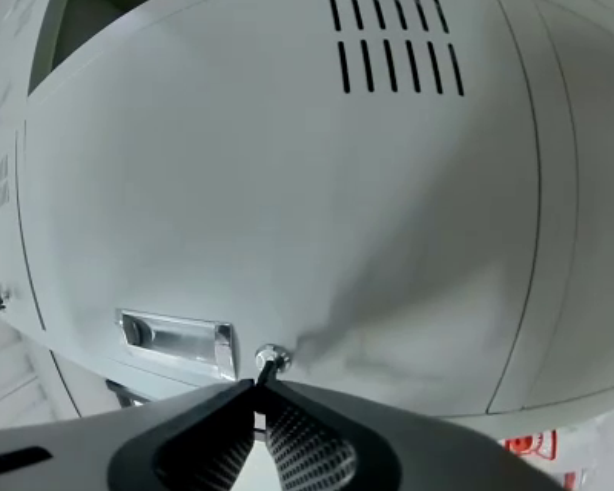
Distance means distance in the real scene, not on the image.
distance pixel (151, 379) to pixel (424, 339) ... 0.205 m
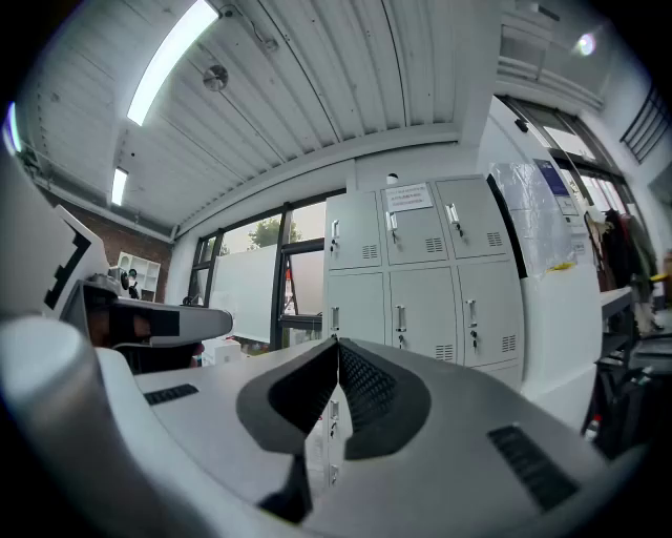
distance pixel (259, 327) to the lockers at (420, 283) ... 1.912 m
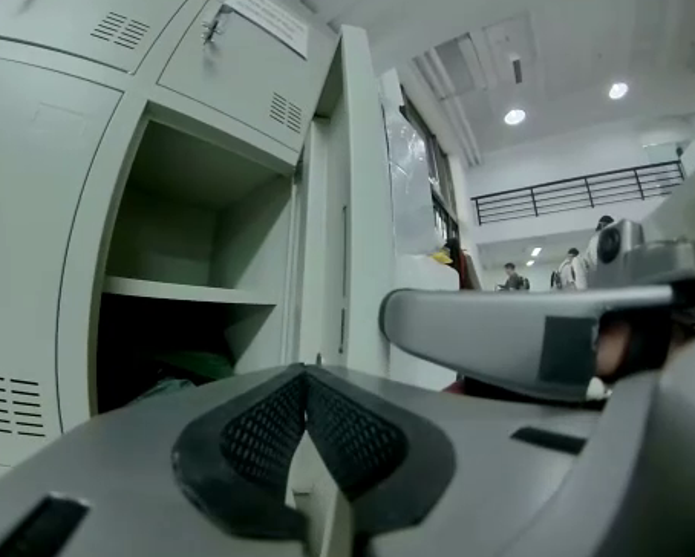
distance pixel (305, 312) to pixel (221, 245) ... 0.397 m
